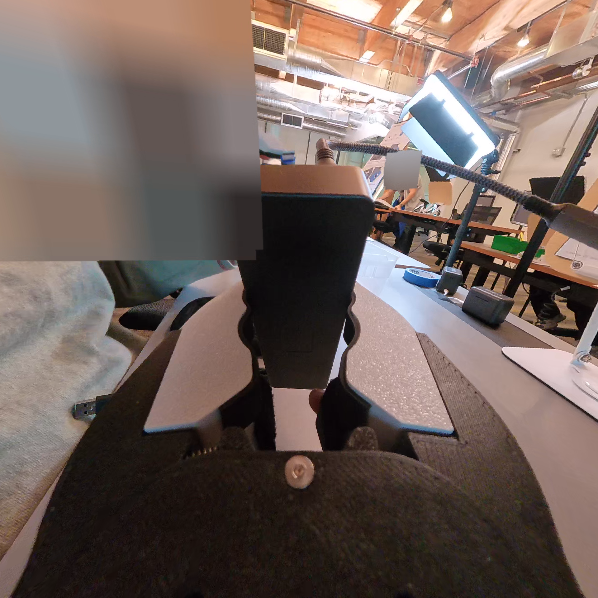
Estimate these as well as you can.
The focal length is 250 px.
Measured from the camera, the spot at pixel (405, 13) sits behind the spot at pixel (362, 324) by 298.3 cm.
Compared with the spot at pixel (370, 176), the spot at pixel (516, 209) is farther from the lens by 132.9 cm.
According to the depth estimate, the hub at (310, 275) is 10.0 cm from the camera.
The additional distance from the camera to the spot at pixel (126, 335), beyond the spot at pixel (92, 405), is 13.8 cm.
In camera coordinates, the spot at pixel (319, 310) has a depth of 11.7 cm.
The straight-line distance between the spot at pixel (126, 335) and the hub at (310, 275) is 34.6 cm.
